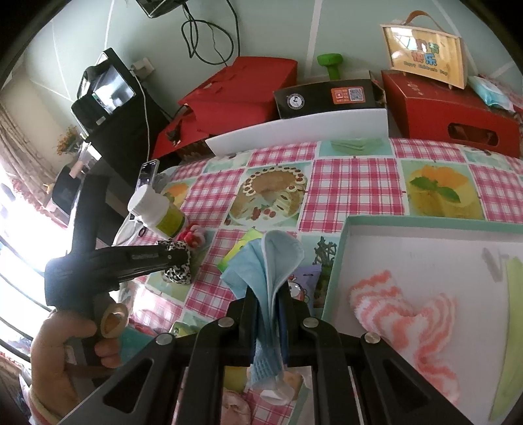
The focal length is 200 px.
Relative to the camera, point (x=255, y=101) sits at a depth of 33.0 centimeters.
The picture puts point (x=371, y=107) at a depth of 26.3 centimeters.
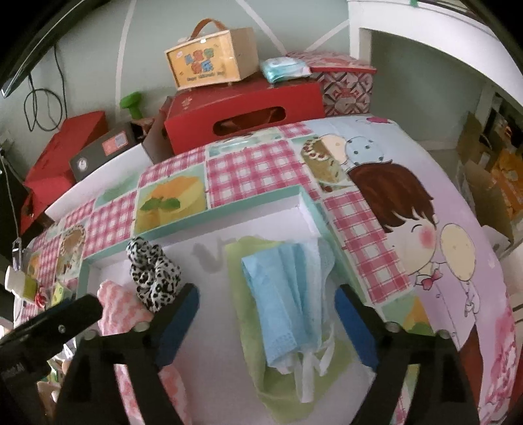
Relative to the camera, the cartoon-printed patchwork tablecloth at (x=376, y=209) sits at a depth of 19.5 centimeters.
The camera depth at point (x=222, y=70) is 33.5 centimeters.
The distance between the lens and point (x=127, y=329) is 12.6 centimeters.
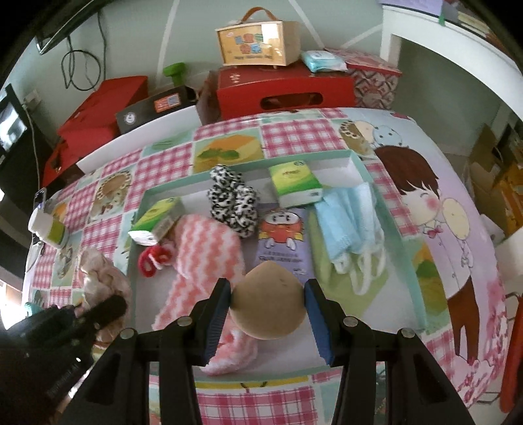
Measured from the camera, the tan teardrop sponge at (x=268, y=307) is 11.0 centimeters away.
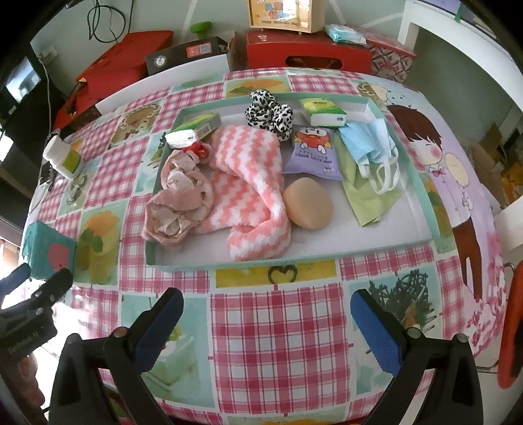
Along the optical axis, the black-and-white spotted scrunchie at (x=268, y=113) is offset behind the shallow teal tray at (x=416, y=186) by 3.9 centimeters.
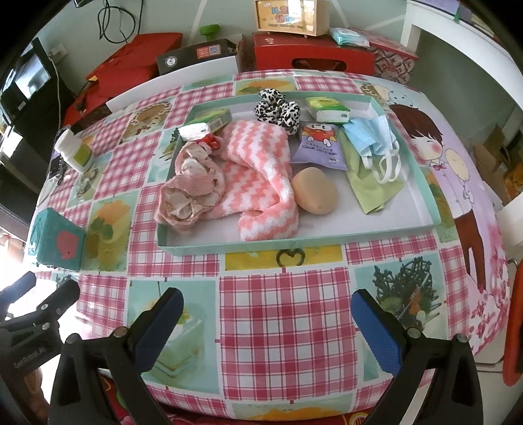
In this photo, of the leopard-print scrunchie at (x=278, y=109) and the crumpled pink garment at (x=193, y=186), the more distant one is the leopard-print scrunchie.
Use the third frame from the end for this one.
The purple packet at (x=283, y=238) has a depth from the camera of 19.2 centimeters.
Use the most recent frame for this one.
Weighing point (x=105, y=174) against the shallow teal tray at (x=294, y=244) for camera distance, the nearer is the shallow teal tray at (x=294, y=244).
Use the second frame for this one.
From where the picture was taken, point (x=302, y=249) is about 15.0 centimeters away.
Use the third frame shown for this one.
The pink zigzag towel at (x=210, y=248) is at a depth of 17.7 centimeters.
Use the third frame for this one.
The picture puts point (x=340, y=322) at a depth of 7.4 centimeters.
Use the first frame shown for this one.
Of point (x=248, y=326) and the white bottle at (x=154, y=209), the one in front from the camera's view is point (x=248, y=326).
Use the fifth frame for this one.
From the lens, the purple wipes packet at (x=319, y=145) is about 20.6 centimeters away.
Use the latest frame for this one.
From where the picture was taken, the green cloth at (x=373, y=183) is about 19.5 centimeters away.
